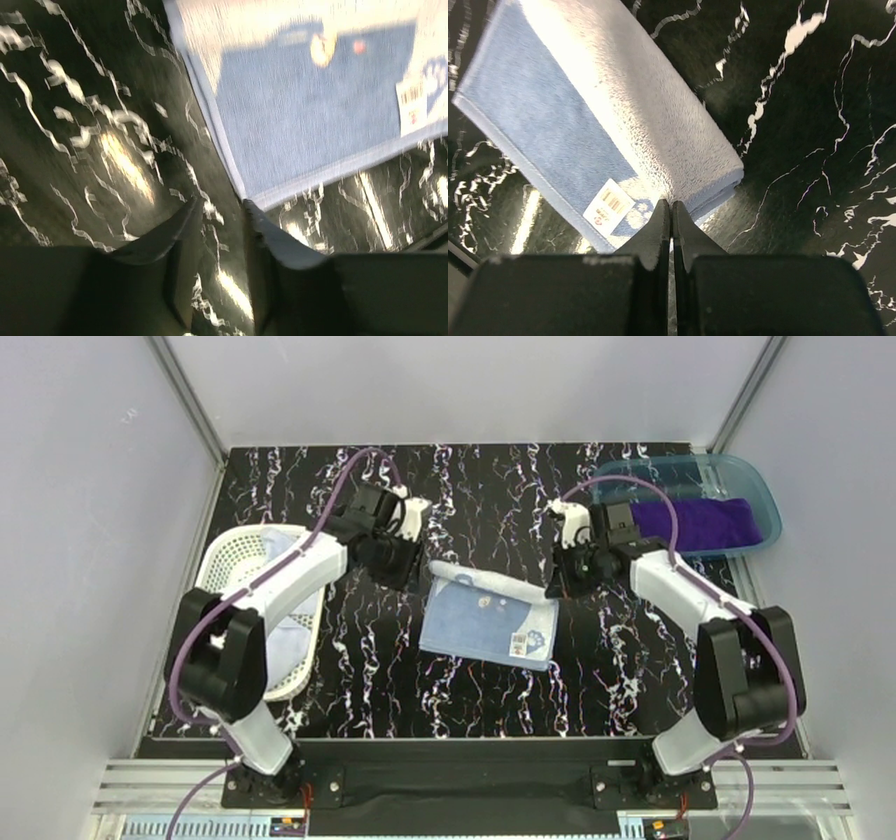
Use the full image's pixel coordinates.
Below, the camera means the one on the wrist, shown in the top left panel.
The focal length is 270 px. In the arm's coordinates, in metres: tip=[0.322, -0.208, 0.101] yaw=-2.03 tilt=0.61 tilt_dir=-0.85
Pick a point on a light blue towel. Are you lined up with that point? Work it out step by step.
Light blue towel: at (315, 105)
Going straight down, the gripper lands at: (195, 161)
Gap right in the picture ≈ 0.100 m
Gap up in the picture ≈ 0.047 m
Picture right, in the arm's axes = (cos(yaw), sin(yaw)) = (cos(-2.03), sin(-2.03)) = (-0.443, -0.896)
Picture up, in the arm's axes = (-sin(yaw), cos(yaw)) = (0.896, -0.443)
Move = gap right × picture right + gap up × picture up = 0.100 × (-0.443, -0.896) + 0.047 × (0.896, -0.443) = (-0.002, -0.110) m
Target = tip + move = (0.322, -0.208) + (-0.002, -0.110) = (0.320, -0.318) m
Length of the move = √((-0.002)² + (-0.110)²) = 0.110 m
Lined up (within 0.02 m)? 0.110 ≥ 0.02, so no
